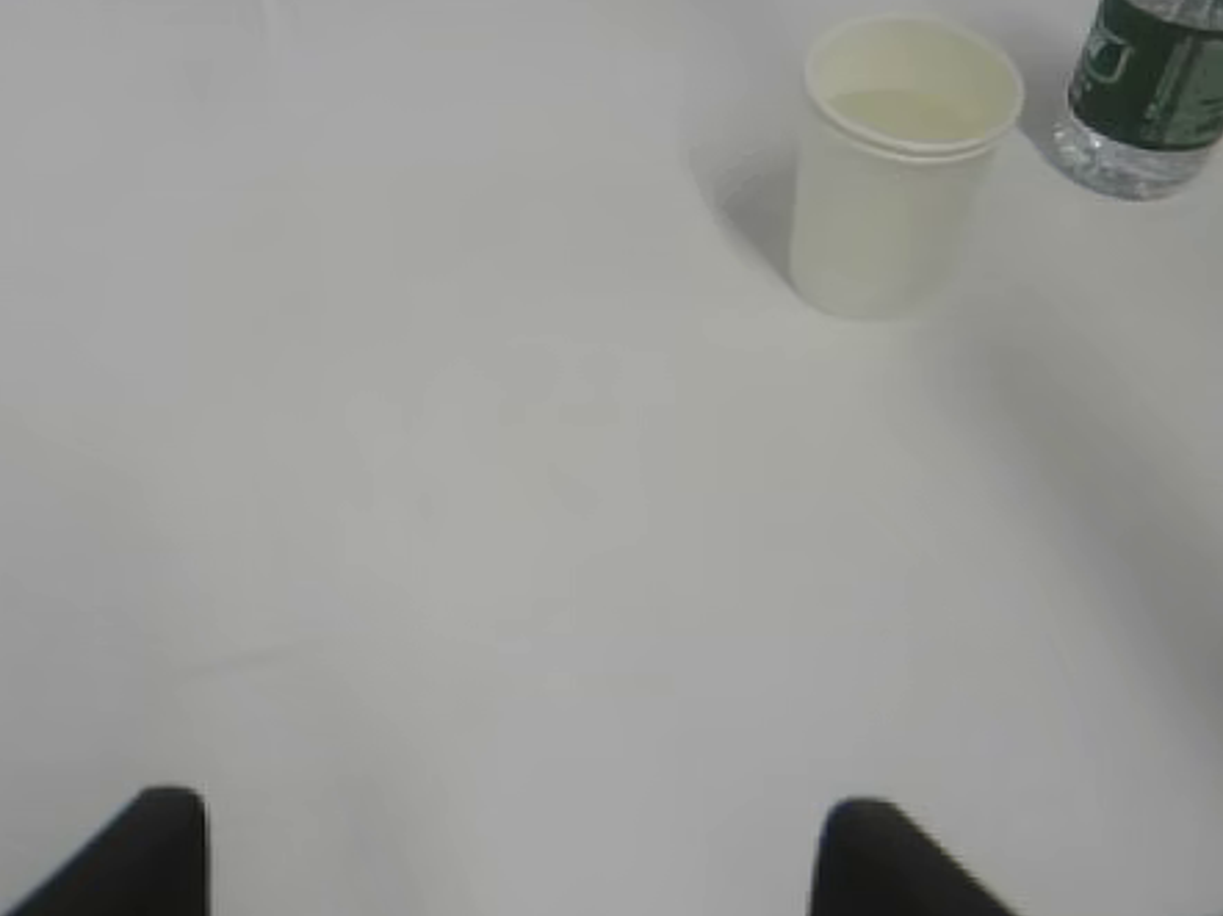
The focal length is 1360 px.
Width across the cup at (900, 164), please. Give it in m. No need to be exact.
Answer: 0.06 meters.
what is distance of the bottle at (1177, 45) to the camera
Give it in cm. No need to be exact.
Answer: 48 centimeters.
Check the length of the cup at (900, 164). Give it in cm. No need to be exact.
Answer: 10 centimeters.
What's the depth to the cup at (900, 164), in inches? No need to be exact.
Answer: 17 inches.
